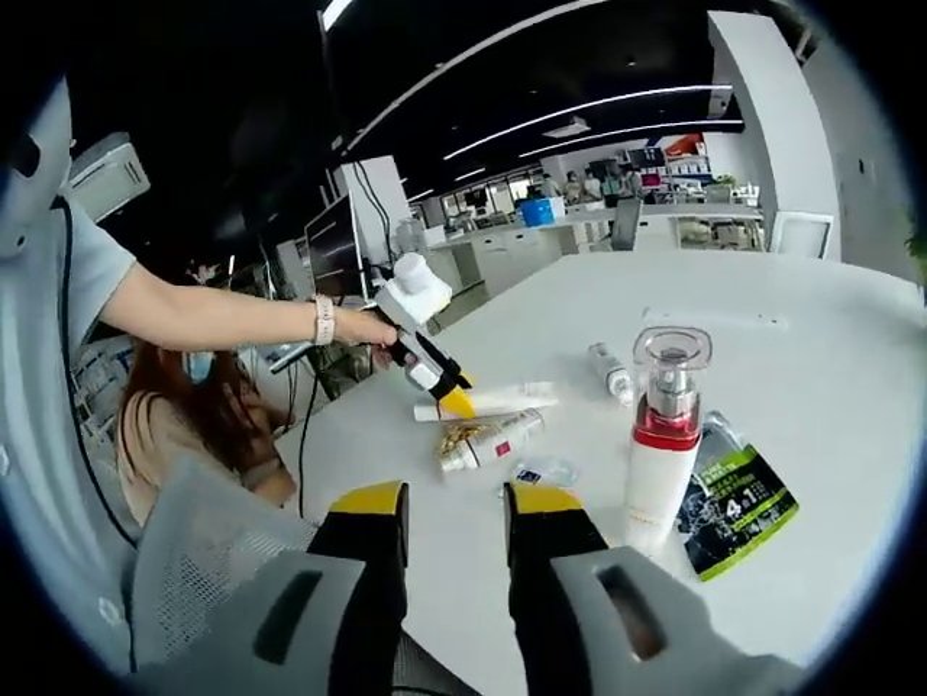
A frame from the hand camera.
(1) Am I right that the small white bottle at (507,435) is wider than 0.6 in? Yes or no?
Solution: Yes.
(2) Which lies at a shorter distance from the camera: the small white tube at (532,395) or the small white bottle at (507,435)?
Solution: small white bottle
